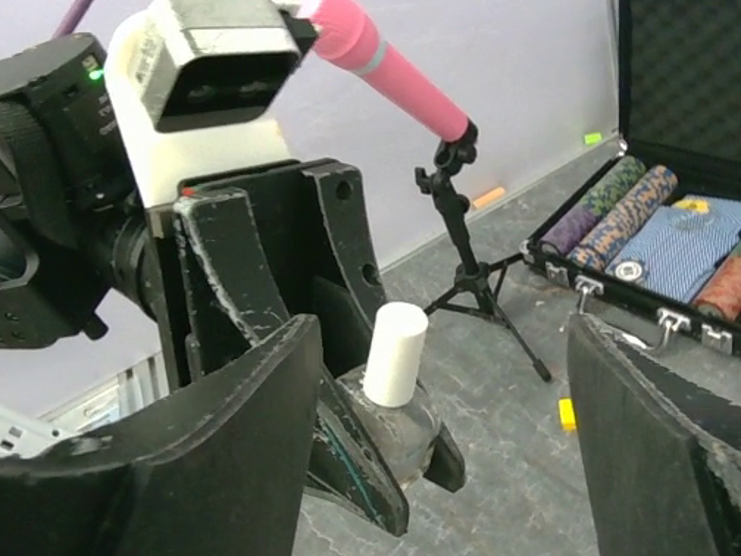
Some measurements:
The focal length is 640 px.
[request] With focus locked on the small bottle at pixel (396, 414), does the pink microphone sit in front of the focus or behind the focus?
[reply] behind the focus
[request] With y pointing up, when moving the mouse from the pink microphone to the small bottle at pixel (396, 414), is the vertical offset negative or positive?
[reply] negative
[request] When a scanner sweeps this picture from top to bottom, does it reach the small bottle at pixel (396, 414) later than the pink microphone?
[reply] yes
